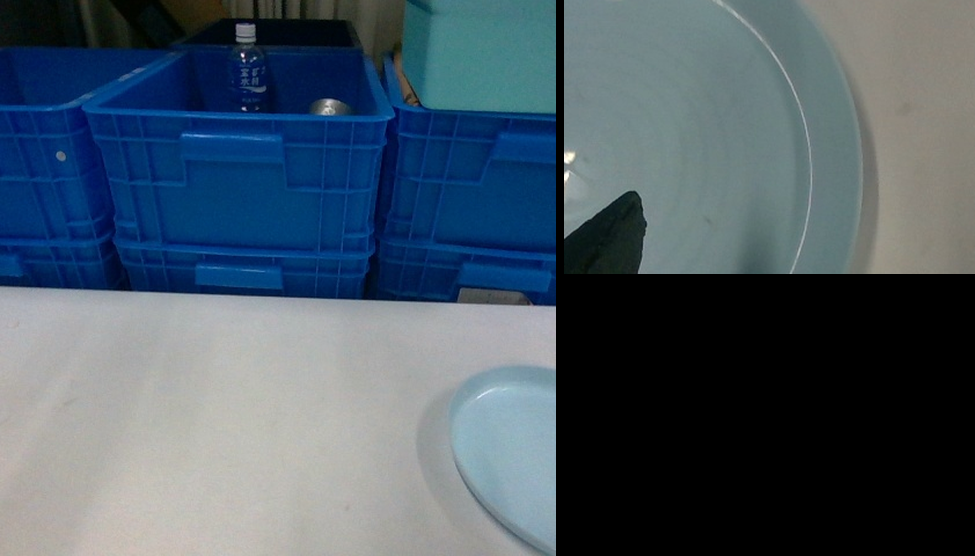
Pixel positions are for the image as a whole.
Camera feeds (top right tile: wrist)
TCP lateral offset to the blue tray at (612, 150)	Left: 7.3 centimetres.
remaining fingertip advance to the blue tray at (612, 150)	5.5 centimetres.
